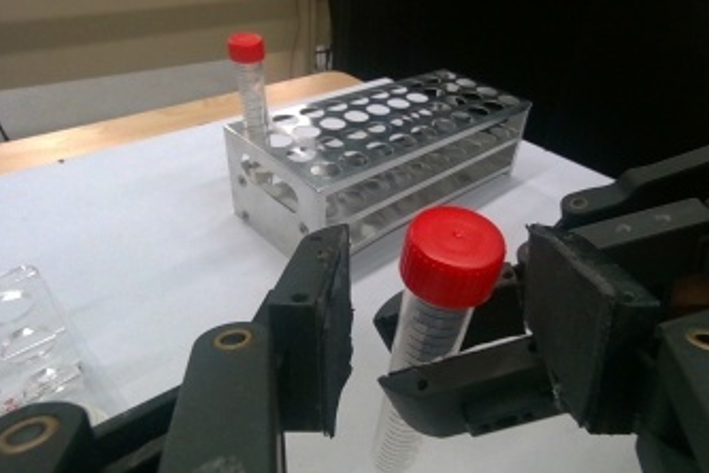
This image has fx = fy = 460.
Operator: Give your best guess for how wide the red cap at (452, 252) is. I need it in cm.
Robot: I'd put it at 2.0 cm.
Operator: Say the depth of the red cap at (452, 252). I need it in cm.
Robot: It's roughly 9.3 cm from the lens.
